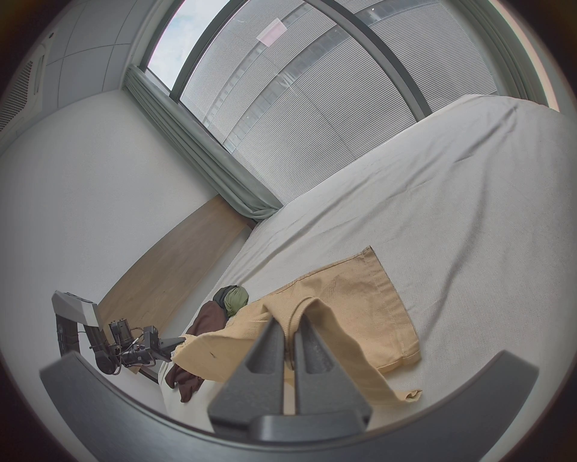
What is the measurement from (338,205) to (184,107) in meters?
1.742

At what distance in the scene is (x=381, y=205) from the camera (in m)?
0.388

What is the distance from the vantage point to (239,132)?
1160 millimetres

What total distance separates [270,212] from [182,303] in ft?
3.221

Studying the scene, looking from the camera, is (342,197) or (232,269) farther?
(232,269)

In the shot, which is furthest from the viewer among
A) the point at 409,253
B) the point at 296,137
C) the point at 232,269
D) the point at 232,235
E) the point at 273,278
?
the point at 232,235

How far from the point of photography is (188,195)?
3.888 ft

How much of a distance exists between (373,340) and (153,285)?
1.095 meters

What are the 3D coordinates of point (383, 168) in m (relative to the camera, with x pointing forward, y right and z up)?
(0.536, 0.379, 0.248)

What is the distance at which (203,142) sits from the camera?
110.5 cm

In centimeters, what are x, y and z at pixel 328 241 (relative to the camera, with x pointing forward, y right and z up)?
(45.0, 12.0, -3.0)

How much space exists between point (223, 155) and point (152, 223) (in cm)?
77.1

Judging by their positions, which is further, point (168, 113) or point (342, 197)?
point (168, 113)

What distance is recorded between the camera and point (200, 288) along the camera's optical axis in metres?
0.943

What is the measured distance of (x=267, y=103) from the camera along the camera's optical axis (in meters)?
0.973

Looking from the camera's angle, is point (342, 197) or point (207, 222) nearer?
point (342, 197)

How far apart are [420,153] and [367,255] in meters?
0.457

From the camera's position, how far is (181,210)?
1.095 m

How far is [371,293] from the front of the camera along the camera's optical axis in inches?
9.14

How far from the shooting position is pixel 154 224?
2.953 feet

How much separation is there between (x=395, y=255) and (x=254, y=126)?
1321 millimetres

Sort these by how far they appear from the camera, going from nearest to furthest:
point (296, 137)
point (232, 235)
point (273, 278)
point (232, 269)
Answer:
point (273, 278) < point (232, 269) < point (296, 137) < point (232, 235)

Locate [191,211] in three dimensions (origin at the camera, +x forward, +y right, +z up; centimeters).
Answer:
(115.1, -79.5, 16.3)
